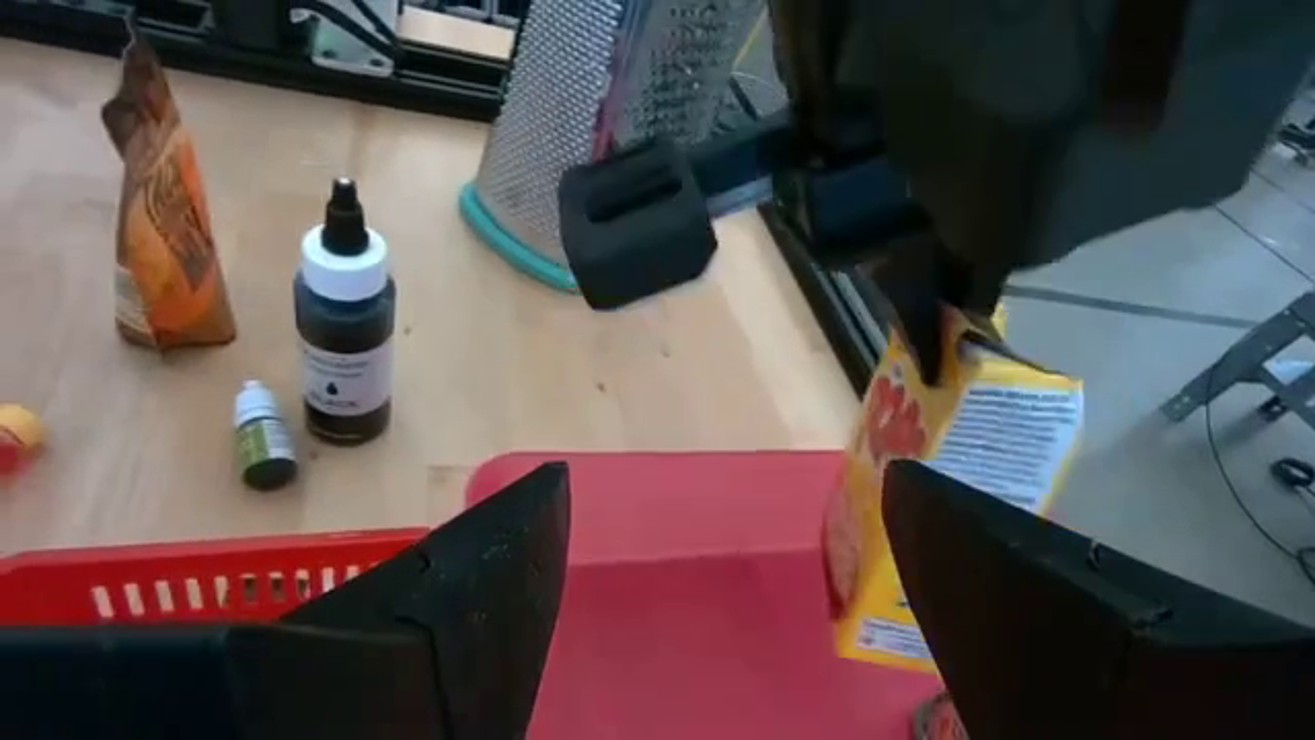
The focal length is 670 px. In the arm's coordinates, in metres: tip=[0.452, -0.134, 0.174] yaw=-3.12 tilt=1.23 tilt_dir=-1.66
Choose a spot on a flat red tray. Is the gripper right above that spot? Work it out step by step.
Flat red tray: at (699, 556)
Spot straight below the gripper: below the image
Gap right in the image ≈ 0.057 m
Gap up in the image ≈ 0.102 m
Image right, in the arm's axes = (cos(yaw), sin(yaw)) = (cos(-3.12), sin(-3.12)) = (-1.000, -0.022)
Image up, in the arm's axes = (-sin(yaw), cos(yaw)) = (0.022, -1.000)
Move = gap right × image right + gap up × image up = 0.057 × (-1.000, -0.022) + 0.102 × (0.022, -1.000) = (-0.055, -0.103) m
Target = tip + move = (0.452, -0.134) + (-0.055, -0.103) = (0.397, -0.237) m
Length of the move = √((-0.055)² + (-0.103)²) = 0.117 m
Lined up (within 0.02 m)? 0.117 ≥ 0.02, so no
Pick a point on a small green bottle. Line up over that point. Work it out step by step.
Small green bottle: at (261, 436)
Spot straight below the gripper: below the image
Gap right in the image ≈ -0.128 m
Gap up in the image ≈ 0.105 m
Image right, in the arm's axes = (cos(yaw), sin(yaw)) = (cos(-3.12), sin(-3.12)) = (-1.000, -0.022)
Image up, in the arm's axes = (-sin(yaw), cos(yaw)) = (0.022, -1.000)
Move = gap right × image right + gap up × image up = -0.128 × (-1.000, -0.022) + 0.105 × (0.022, -1.000) = (0.130, -0.102) m
Target = tip + move = (0.452, -0.134) + (0.130, -0.102) = (0.582, -0.236) m
Length of the move = √(0.130² + (-0.102)²) = 0.165 m
Lined up already (within 0.02 m)? 0.165 ≥ 0.02, so no
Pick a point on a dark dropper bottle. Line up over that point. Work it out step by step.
Dark dropper bottle: at (344, 327)
Spot straight below the gripper: below the image
Gap right in the image ≈ -0.101 m
Gap up in the image ≈ 0.118 m
Image right, in the arm's axes = (cos(yaw), sin(yaw)) = (cos(-3.12), sin(-3.12)) = (-1.000, -0.022)
Image up, in the arm's axes = (-sin(yaw), cos(yaw)) = (0.022, -1.000)
Move = gap right × image right + gap up × image up = -0.101 × (-1.000, -0.022) + 0.118 × (0.022, -1.000) = (0.104, -0.116) m
Target = tip + move = (0.452, -0.134) + (0.104, -0.116) = (0.556, -0.250) m
Length of the move = √(0.104² + (-0.116)²) = 0.156 m
Lined up already (within 0.02 m)? 0.156 ≥ 0.02, so no
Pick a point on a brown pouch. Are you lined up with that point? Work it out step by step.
Brown pouch: at (159, 206)
Spot straight below the gripper: below the image
Gap right in the image ≈ -0.179 m
Gap up in the image ≈ 0.151 m
Image right, in the arm's axes = (cos(yaw), sin(yaw)) = (cos(-3.12), sin(-3.12)) = (-1.000, -0.022)
Image up, in the arm's axes = (-sin(yaw), cos(yaw)) = (0.022, -1.000)
Move = gap right × image right + gap up × image up = -0.179 × (-1.000, -0.022) + 0.151 × (0.022, -1.000) = (0.182, -0.147) m
Target = tip + move = (0.452, -0.134) + (0.182, -0.147) = (0.634, -0.281) m
Length of the move = √(0.182² + (-0.147)²) = 0.234 m
Lined up (within 0.02 m)? 0.234 ≥ 0.02, so no
